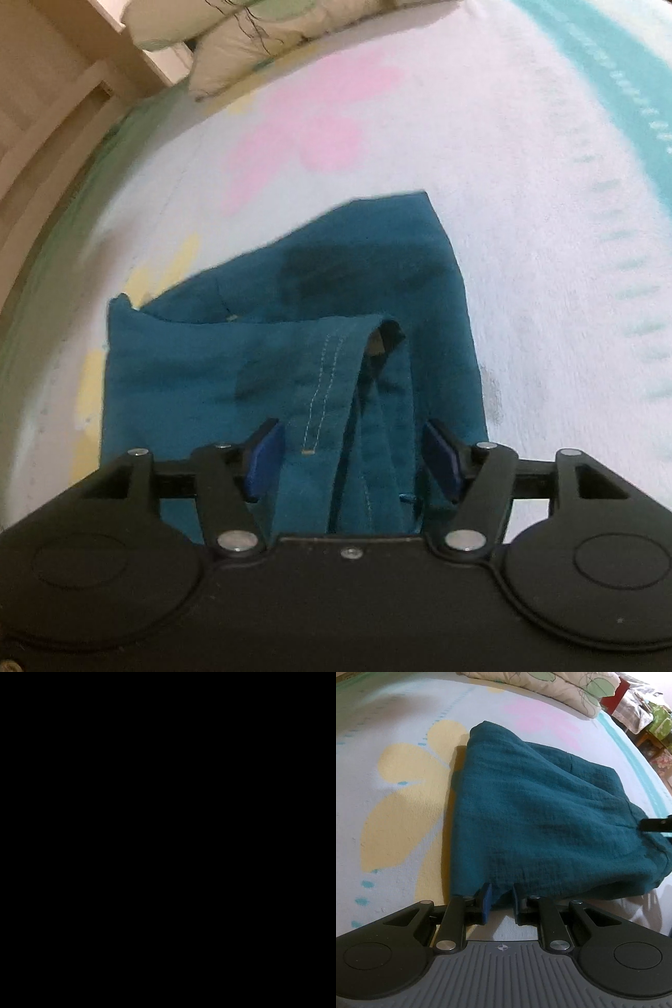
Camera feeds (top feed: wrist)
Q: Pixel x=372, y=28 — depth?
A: Looking through the camera, pixel x=372, y=28 is about 0.445 metres away.
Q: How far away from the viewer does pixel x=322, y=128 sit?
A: Pixel x=322, y=128 lies at roughly 0.348 metres from the camera.
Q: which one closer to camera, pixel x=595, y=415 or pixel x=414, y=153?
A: Of pixel x=414, y=153 and pixel x=595, y=415, the one nearer the lens is pixel x=595, y=415.
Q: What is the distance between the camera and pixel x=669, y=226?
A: The range from the camera to pixel x=669, y=226 is 0.151 metres.
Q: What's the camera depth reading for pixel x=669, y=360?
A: Pixel x=669, y=360 sits 0.129 metres from the camera.
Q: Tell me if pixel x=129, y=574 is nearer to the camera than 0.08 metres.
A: yep
